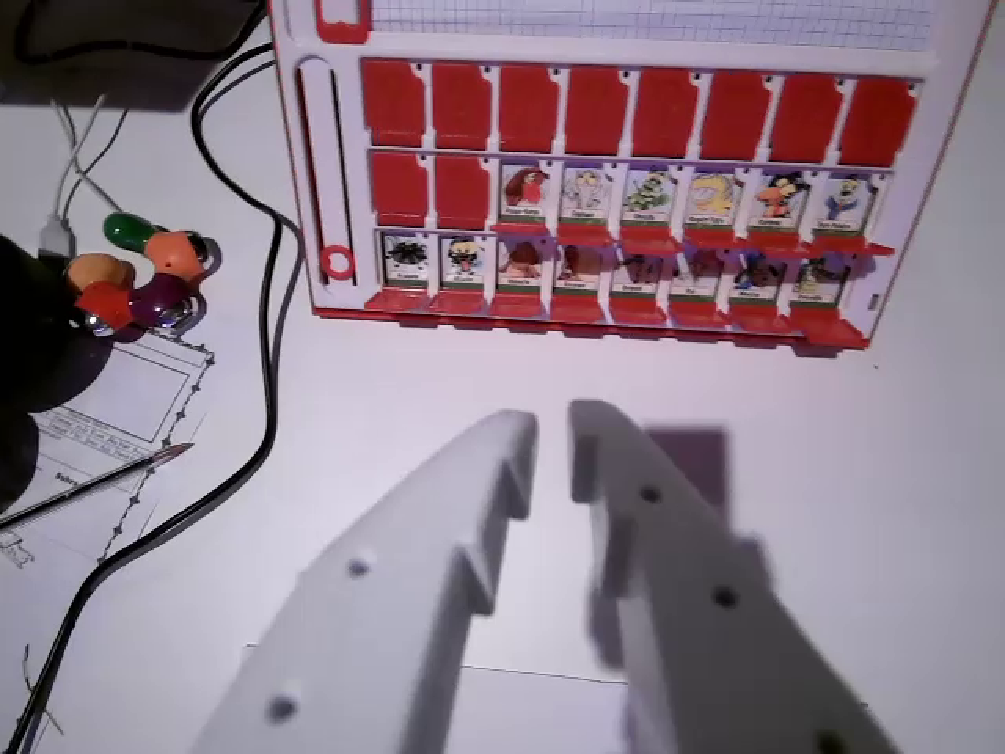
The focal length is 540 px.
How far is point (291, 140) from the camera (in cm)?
26.7
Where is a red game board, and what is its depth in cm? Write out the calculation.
Position in the image: (299, 157)
Endpoints: (294, 175), (933, 175)
Apparent size = 933 - 294 = 639 px
Physical size ≈ 30.6 cm
Depth = focal length × physical size / apparent size = 540 × 30.6 / 639 = 25.9 cm
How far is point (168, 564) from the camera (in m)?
0.281
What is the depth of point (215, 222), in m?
0.341
